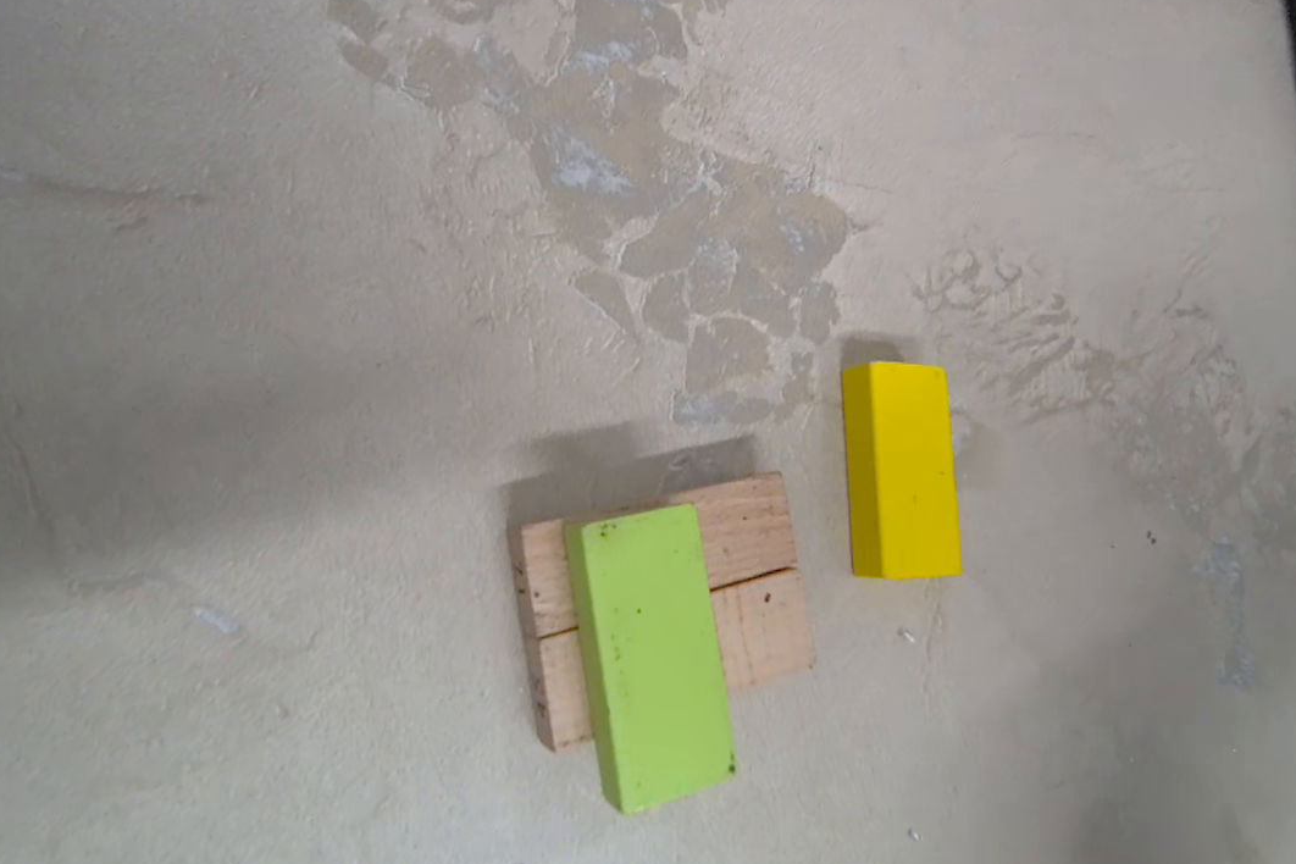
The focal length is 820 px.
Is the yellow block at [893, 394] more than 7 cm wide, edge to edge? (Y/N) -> N.
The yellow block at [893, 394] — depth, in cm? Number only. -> 24.9
